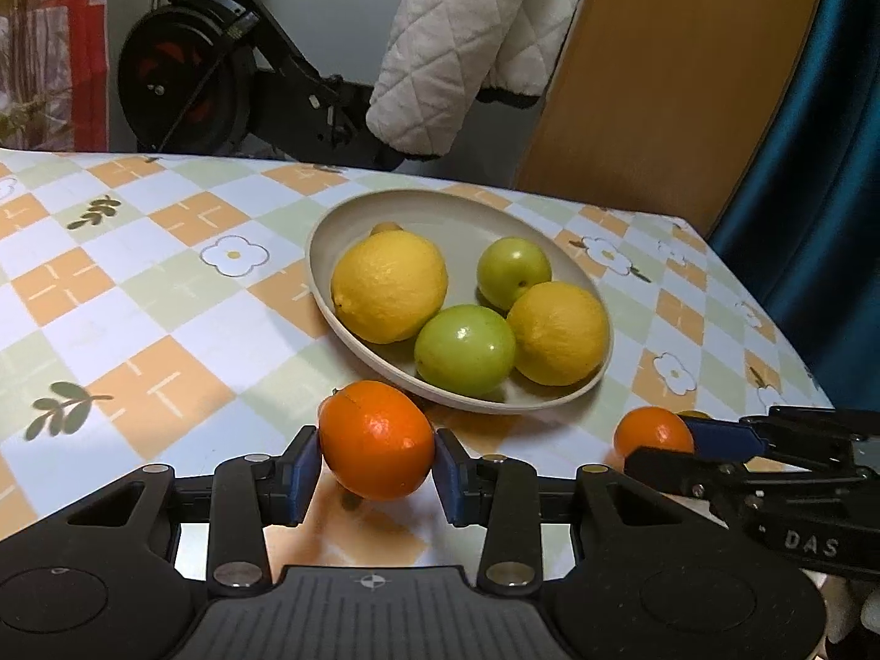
Q1. how wide is the larger orange mandarin at (376, 439), more than 23 mm?
(A) No
(B) Yes
A1. B

Q2. Which of the larger orange mandarin at (376, 439) and the fruit plate at (462, 226) is at the greater distance from the camera?
(A) the fruit plate
(B) the larger orange mandarin
A2. A

Q3. Estimate how far from the lens the exercise bike at (193, 86) is.
(A) 976 mm
(B) 353 mm
(C) 587 mm
A3. A

